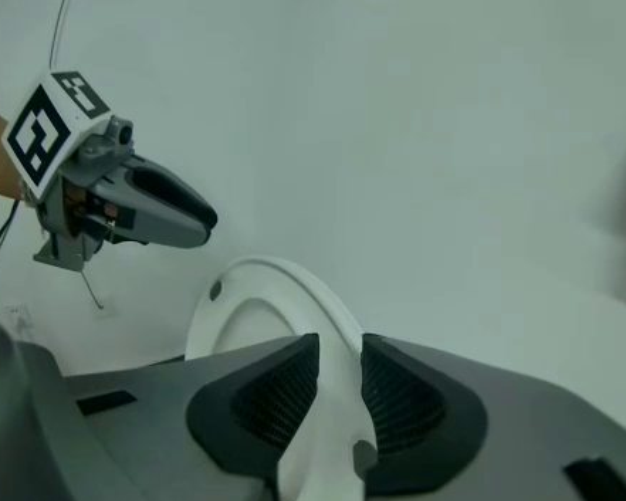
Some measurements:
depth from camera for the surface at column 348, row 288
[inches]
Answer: About 21.1 inches.
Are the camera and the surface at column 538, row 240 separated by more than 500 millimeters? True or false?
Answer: False.
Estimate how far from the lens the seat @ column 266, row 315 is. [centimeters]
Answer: About 23.3 centimeters.
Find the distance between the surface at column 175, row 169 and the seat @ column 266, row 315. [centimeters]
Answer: About 65.9 centimeters.
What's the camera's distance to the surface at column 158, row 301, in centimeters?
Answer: About 73.3 centimeters.
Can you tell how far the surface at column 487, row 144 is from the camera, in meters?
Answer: About 0.263 meters.
